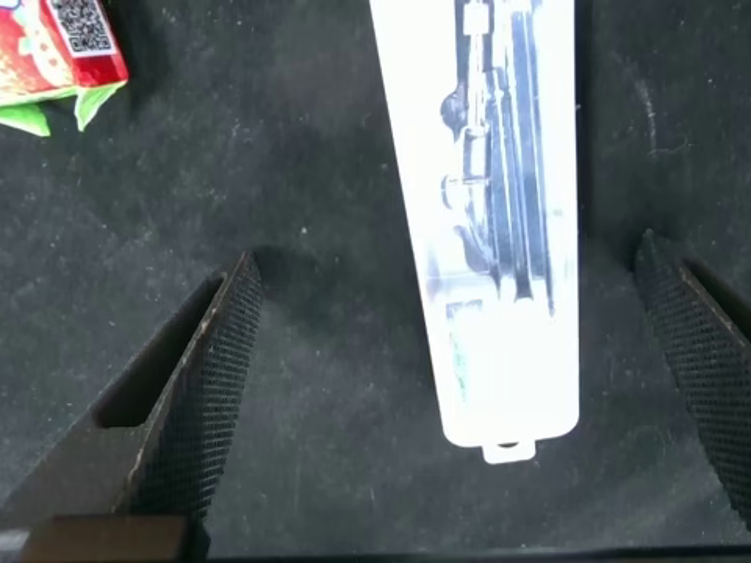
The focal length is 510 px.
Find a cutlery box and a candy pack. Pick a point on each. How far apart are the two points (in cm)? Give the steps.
Cutlery box: at (498, 219), depth ≈ 10.3 cm
Candy pack: at (17, 57), depth ≈ 8.6 cm
Difference in the image plane ≈ 9.0 cm
Depth difference = 10.3 - 8.6 = 1.7 cm
Straight-line distance = sqrt(difference in the image plane^2 + depth difference^2) = sqrt(9.0^2 + 1.7^2) = 9.2 cm
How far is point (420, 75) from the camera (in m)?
0.093
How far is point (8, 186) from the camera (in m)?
0.114
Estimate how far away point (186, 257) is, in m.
0.120
